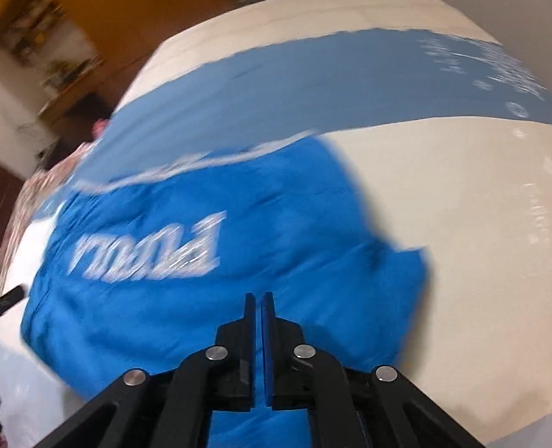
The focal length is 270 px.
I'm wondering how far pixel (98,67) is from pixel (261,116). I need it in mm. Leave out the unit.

2065

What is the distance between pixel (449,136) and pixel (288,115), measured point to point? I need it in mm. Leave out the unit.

192

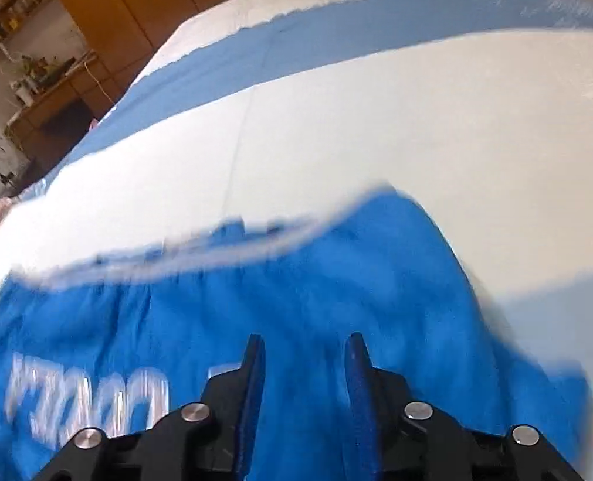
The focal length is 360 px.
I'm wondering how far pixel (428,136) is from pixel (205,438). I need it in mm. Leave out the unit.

251

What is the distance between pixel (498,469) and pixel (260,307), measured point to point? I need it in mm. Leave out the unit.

169

